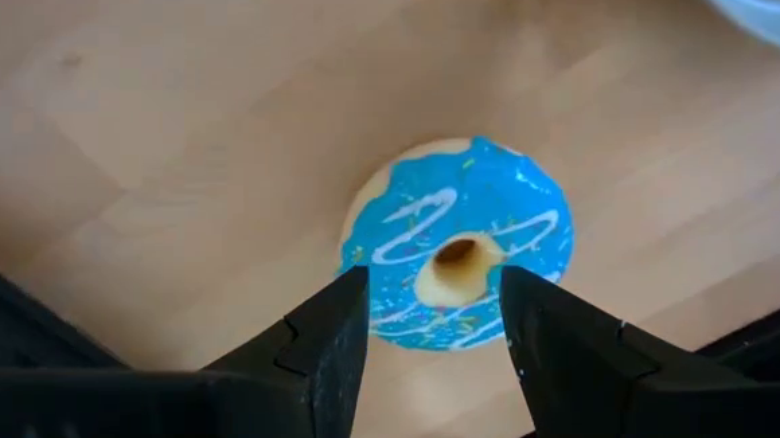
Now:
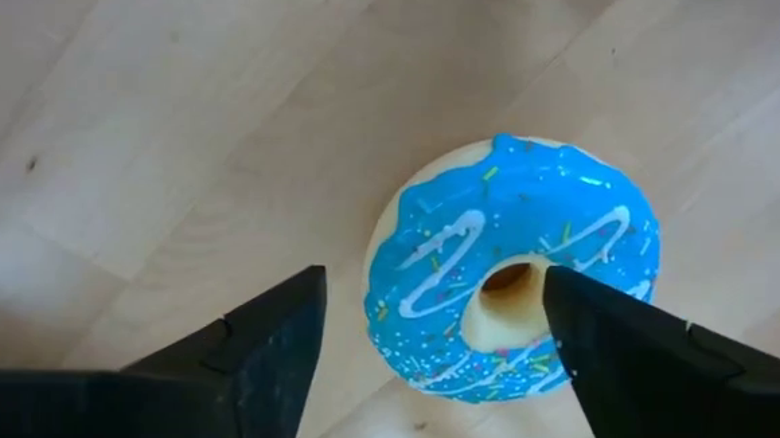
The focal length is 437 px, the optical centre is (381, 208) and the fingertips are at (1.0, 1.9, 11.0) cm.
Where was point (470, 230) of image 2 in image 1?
[443, 203]
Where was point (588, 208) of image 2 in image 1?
[530, 207]
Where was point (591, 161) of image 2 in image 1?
[540, 172]
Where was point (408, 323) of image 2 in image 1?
[376, 268]
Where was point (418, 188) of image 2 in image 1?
[409, 163]
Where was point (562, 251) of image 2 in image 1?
[505, 235]
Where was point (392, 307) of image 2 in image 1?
[366, 252]
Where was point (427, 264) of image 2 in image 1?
[404, 223]
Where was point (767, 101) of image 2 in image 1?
[674, 157]
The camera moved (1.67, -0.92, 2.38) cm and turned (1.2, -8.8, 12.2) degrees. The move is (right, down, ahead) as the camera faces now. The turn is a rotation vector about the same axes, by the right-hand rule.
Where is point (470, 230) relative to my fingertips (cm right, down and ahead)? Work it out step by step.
Same point in image 1: (443, 203)
Lens distortion: small
Corrected for the turn = (443, 203) rotated by (-1.2, 8.8, -12.2) degrees = (511, 191)
Parallax in x = 511 − 470 = 41 px
Pixels from centre = 511 − 381 = 130 px
Depth = (focal length × move right − pixels from centre × move ahead) ÷ parallax = (437 × 1.67 − 130 × 2.38) ÷ 41 = (729.79 − 309.4) ÷ 41 = 420.39 ÷ 41 = 10.3 cm
Right of the camera = (x − centre x) × depth ÷ focal length = (470 − 381) × 10.3 ÷ 437 = 2.1 cm
Down from the camera = (y − centre y) × depth ÷ focal length = (230 − 208) × 10.3 ÷ 437 = 0.5 cm
From the fingertips = (right, down, depth) − fingertips = (2.1, 0.5, 10.3) − (1.0, 1.9, 11.0) = (1.1, -1.4, -0.7) cm
Between the fingers? maybe
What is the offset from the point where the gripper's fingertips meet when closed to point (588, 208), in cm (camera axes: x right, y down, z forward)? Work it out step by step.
Same point in image 1: (530, 207)
Lens distortion: small
Corrected for the turn = (530, 207) rotated by (-1.2, 8.8, -12.2) degrees = (606, 175)
Parallax in y = 175 − 208 = -33 px
Pixels from centre = 175 − 208 = -33 px
Depth = (focal length × move down − pixels from centre × move ahead) ÷ parallax = (437 × (-0.92) − (-33) × 2.38) ÷ (-33) = (-402.04 − (-78.54)) ÷ (-33) = -323.5 ÷ (-33) = 9.8 cm
Right of the camera = (x − centre x) × depth ÷ focal length = (588 − 381) × 9.8 ÷ 437 = 4.6 cm
Down from the camera = (y − centre y) × depth ÷ focal length = (208 − 208) × 9.8 ÷ 437 = 0.0 cm
From the fingertips = (right, down, depth) − fingertips = (4.6, 0.0, 9.8) − (1.0, 1.9, 11.0) = (3.6, -1.9, -1.2) cm
Between the fingers? no
